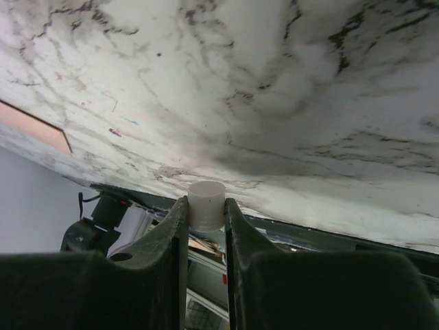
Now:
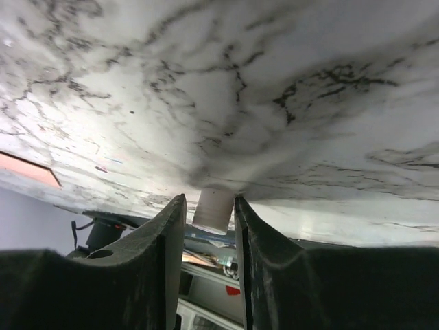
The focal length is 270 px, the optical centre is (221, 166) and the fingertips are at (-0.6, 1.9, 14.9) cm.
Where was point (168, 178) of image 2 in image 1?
[184, 145]
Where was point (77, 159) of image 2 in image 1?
[91, 118]
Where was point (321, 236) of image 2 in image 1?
[336, 225]
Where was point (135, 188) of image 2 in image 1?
[147, 157]
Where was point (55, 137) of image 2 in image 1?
[71, 89]
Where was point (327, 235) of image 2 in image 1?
[343, 225]
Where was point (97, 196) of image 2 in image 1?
[107, 166]
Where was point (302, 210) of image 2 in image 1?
[323, 192]
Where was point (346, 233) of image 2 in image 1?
[366, 223]
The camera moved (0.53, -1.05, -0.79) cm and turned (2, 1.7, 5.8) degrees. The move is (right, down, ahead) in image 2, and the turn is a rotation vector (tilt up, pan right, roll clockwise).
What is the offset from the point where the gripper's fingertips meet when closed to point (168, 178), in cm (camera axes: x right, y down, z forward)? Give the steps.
Same point in image 1: (184, 145)
Lens distortion: small
Corrected for the turn = (184, 145) rotated by (-2, -1.7, -5.8) degrees = (174, 159)
Parallax in y = 159 - 178 = -19 px
Pixels from centre = 159 - 166 = -7 px
Depth = (focal length * move down - pixels from centre * move ahead) / parallax = (270 * (-1.05) - (-7) * (-0.79)) / (-19) = (-283.5 - 5.53) / (-19) = -289.03 / (-19) = 15.2 cm
Right of the camera = (x - centre x) * depth / focal length = (168 - 221) * 15.2 / 270 = -3.0 cm
Down from the camera = (y - centre y) * depth / focal length = (178 - 166) * 15.2 / 270 = 0.7 cm
From the fingertips = (right, down, depth) - fingertips = (-3.0, 0.7, 15.2) - (-0.6, 1.9, 14.9) = (-2.4, -1.2, 0.3) cm
Between the fingers? maybe
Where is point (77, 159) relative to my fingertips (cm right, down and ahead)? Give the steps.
Same point in image 1: (91, 118)
Lens distortion: small
Corrected for the turn = (91, 118) rotated by (-2, -1.7, -5.8) degrees = (78, 141)
Parallax in y = 141 - 159 = -18 px
Pixels from centre = 141 - 166 = -25 px
Depth = (focal length * move down - pixels from centre * move ahead) / parallax = (270 * (-1.05) - (-25) * (-0.79)) / (-18) = (-283.5 - 19.75) / (-18) = -303.25 / (-18) = 16.8 cm
Right of the camera = (x - centre x) * depth / focal length = (77 - 221) * 16.8 / 270 = -9.0 cm
Down from the camera = (y - centre y) * depth / focal length = (159 - 166) * 16.8 / 270 = -0.4 cm
From the fingertips = (right, down, depth) - fingertips = (-9.0, -0.4, 16.8) - (-0.6, 1.9, 14.9) = (-8.4, -2.3, 1.9) cm
Between the fingers? no
